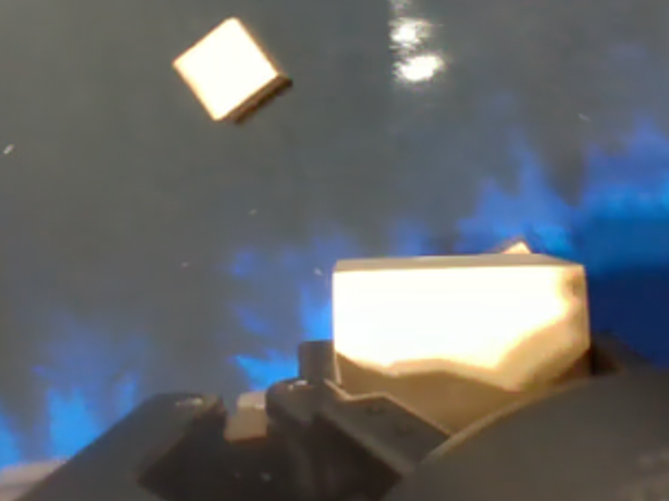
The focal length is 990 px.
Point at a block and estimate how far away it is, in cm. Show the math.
Position in the image: (228, 71)
Opposite edges: (203, 40), (254, 105)
Size in the image = √((254 - 203)² + (105 - 40)²) = 83 px
Real size ≈ 3.3 cm
Distance from the camera = focal length · real size / size in the image = 990 · 3.3 / 83 = 39.4 cm
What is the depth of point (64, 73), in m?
0.435
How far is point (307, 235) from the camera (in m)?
0.416
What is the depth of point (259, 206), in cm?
42.0
